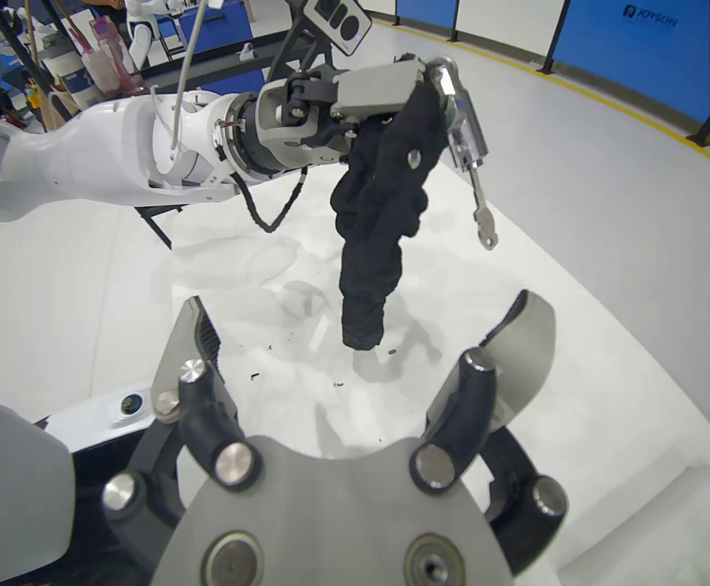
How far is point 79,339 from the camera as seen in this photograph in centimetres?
118.9

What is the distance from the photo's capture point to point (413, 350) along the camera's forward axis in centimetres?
35.3

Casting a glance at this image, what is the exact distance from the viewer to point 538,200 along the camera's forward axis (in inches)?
59.41

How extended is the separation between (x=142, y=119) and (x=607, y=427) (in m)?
0.61

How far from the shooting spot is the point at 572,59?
2334 mm

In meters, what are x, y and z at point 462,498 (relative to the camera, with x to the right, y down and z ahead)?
(0.024, 0.045, 0.052)

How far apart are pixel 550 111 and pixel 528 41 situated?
1.32 metres

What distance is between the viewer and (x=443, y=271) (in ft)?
1.39

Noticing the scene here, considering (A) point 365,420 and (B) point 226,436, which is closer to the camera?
(B) point 226,436

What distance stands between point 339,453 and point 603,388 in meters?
0.33

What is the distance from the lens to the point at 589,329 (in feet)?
1.13

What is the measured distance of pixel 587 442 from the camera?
0.894ft

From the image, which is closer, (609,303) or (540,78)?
(609,303)

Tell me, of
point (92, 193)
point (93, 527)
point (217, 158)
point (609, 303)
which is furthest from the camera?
point (609, 303)

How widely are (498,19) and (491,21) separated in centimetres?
9.6

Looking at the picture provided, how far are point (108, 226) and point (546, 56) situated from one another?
14.138 feet

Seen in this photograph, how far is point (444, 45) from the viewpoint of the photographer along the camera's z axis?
10.796ft

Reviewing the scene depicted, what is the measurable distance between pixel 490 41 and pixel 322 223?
415.3cm

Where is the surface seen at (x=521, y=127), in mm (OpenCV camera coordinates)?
(1378, -1234, 1985)

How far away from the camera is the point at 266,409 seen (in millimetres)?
326

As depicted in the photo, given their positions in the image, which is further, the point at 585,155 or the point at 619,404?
the point at 585,155

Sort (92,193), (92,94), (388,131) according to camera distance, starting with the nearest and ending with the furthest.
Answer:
(388,131), (92,193), (92,94)

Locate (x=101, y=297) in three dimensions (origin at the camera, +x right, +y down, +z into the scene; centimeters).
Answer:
(-129.1, 7.5, 132.4)
